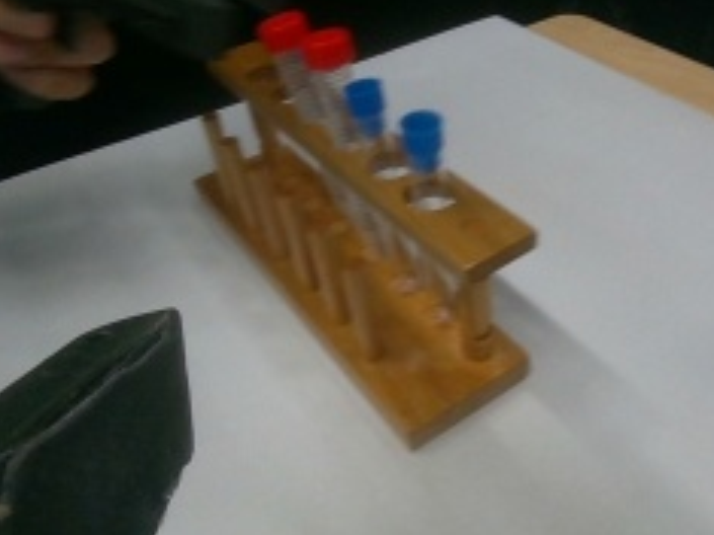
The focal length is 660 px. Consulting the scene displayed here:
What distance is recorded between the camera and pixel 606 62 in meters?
0.568

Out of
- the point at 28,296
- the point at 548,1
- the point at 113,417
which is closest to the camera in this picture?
the point at 113,417

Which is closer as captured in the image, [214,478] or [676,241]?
[214,478]

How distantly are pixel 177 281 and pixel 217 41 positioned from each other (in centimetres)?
15.9

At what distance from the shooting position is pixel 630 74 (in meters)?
0.547

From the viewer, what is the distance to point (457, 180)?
27.6 centimetres

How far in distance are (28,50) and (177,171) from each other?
150 mm

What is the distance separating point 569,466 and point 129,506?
0.223 m

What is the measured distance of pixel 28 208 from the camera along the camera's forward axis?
1.515 ft

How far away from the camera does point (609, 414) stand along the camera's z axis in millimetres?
276

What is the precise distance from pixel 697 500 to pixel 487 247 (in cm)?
13.0

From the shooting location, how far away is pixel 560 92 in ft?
1.633

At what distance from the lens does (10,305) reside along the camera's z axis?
38.9 cm

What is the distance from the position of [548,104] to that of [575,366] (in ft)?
0.837

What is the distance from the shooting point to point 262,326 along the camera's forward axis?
13.74 inches

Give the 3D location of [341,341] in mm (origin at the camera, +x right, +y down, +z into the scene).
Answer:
(-6, 35, 313)

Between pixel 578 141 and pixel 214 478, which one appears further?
pixel 578 141

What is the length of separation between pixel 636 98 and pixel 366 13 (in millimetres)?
968

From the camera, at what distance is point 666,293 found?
1.069 feet

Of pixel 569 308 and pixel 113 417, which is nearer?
pixel 113 417

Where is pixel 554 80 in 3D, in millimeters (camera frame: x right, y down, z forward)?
(157, -148, 513)

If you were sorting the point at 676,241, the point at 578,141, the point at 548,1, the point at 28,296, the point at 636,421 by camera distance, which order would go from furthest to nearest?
the point at 548,1 > the point at 578,141 > the point at 28,296 > the point at 676,241 > the point at 636,421

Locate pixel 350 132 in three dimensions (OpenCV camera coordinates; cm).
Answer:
(-0.1, -6.1, 30.4)
